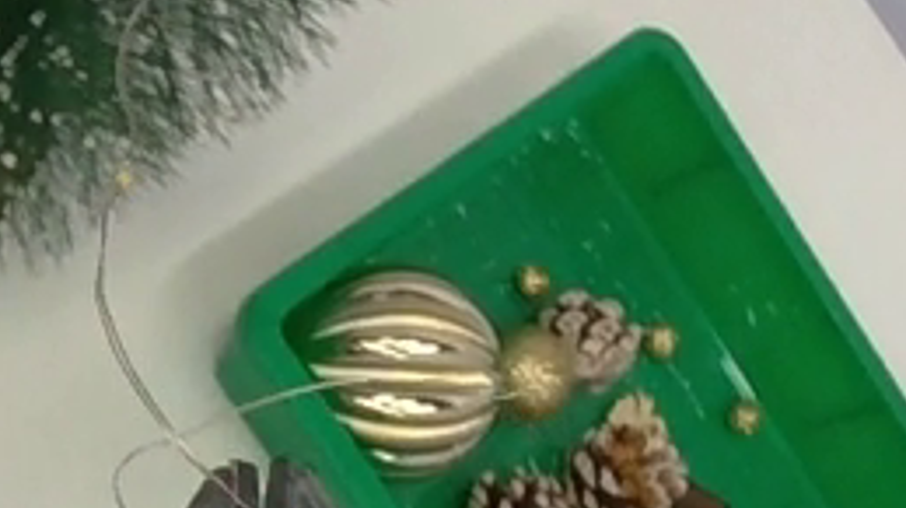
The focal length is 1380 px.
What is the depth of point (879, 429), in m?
0.574
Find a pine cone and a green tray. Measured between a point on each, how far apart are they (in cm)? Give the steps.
Pine cone: at (627, 471), depth ≈ 52.0 cm
Green tray: at (620, 187), depth ≈ 60.0 cm
Offset in the image plane ≈ 11.5 cm
Depth offset = 60.0 - 52.0 = 8.0 cm
Distance = √(offset in the image plane² + depth offset²) = √(11.5² + 8.0²) = 14.0 cm
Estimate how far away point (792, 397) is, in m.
0.595
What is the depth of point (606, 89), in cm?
57.9
